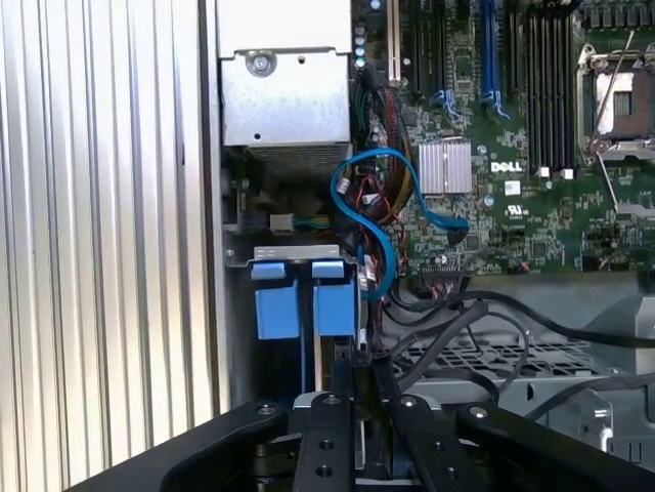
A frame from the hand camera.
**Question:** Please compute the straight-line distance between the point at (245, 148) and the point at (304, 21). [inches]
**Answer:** 2.7 inches

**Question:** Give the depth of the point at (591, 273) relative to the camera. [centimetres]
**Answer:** 35.9 centimetres

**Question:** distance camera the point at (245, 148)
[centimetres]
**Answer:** 20.3 centimetres

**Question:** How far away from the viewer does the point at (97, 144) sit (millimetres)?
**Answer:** 355 millimetres

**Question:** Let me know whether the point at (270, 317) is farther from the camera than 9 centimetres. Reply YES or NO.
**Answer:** YES

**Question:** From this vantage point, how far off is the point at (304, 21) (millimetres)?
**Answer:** 196 millimetres

